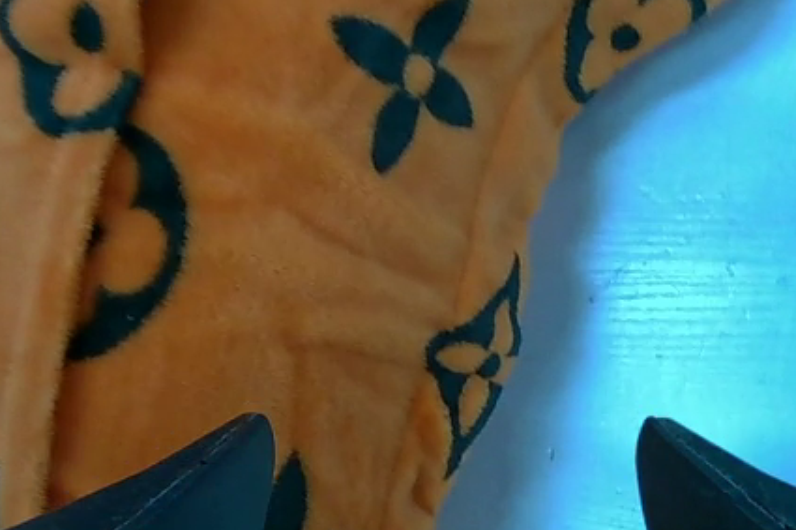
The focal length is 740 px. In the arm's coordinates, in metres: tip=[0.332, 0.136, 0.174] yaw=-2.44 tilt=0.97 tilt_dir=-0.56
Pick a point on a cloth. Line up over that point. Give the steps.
Cloth: at (272, 218)
Spot straight below the gripper: (612, 390)
Error right in the picture ~ -0.058 m
Error up in the picture ~ 0.049 m
Picture right, in the arm's axes = (cos(yaw), sin(yaw)) = (cos(-2.44), sin(-2.44)) = (-0.764, -0.645)
Picture up, in the arm's axes = (-sin(yaw), cos(yaw)) = (0.645, -0.764)
Move = error right * picture right + error up * picture up = -0.058 * (-0.764, -0.645) + 0.049 * (0.645, -0.764) = (0.076, 0.000) m
New position = tip + move = (0.332, 0.136) + (0.076, 0.000) = (0.408, 0.136) m
Distance to move = sqrt(0.076**2 + 0.000**2) = 0.076 m
Lined up before the move (within 0.02 m)? 0.076 >= 0.02, so no
